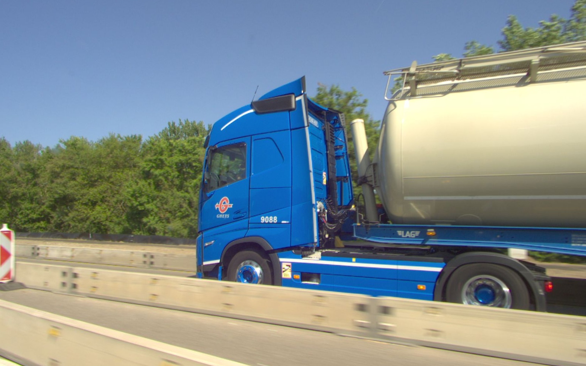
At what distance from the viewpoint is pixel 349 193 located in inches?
312

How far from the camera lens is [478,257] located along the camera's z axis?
227 inches

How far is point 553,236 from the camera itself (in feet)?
17.2

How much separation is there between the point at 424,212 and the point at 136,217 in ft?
79.2

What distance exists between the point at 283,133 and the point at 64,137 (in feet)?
112

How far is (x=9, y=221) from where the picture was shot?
33.3 meters

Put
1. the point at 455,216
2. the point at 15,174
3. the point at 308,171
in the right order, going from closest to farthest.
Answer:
the point at 455,216, the point at 308,171, the point at 15,174

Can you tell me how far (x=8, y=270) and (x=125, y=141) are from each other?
24699mm

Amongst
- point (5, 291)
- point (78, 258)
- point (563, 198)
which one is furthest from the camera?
point (78, 258)

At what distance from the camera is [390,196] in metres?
6.77

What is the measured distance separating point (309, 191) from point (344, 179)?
64.3 inches

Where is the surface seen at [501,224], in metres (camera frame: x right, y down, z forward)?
(3.10, 0.60, 5.54)

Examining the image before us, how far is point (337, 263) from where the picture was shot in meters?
5.94

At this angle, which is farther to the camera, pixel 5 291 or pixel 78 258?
pixel 78 258

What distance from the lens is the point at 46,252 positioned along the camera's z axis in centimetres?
1367

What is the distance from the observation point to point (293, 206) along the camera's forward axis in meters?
6.33

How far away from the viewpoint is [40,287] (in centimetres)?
740

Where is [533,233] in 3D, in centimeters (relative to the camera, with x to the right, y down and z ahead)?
(345, 69, 535)

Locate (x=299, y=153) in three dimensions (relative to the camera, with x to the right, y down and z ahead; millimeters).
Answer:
(115, -480, 6389)

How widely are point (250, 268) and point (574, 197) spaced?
17.3ft

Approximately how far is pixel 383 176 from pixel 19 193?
36196 mm

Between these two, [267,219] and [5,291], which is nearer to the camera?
[267,219]

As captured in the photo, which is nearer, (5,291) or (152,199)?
(5,291)
